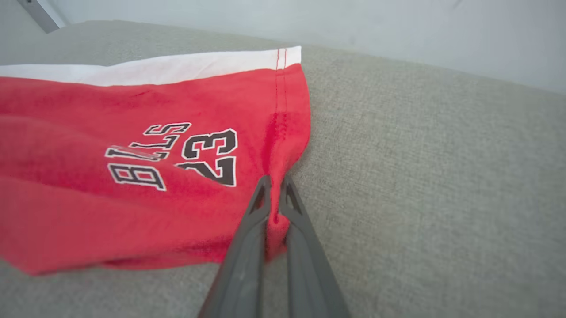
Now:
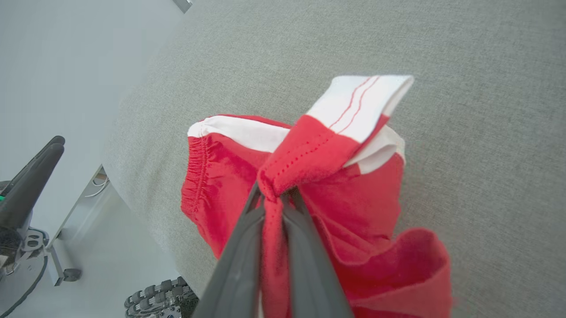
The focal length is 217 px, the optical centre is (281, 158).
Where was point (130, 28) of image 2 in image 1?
out of view
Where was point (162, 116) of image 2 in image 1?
out of view
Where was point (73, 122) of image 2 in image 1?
out of view
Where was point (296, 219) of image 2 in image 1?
on the gripper
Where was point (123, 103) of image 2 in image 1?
out of view
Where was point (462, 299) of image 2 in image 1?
out of view
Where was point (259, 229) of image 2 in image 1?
on the gripper
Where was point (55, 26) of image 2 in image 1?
out of view
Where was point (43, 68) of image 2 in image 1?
out of view
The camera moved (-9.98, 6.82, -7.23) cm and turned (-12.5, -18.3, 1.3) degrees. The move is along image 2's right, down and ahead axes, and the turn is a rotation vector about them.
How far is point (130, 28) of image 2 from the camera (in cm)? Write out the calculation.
Same point in image 1: out of view, so can't triangulate
Estimated depth ≈ 75.9 cm
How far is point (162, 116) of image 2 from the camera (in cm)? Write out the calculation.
Same point in image 1: out of view, so can't triangulate
Estimated depth ≈ 34.1 cm
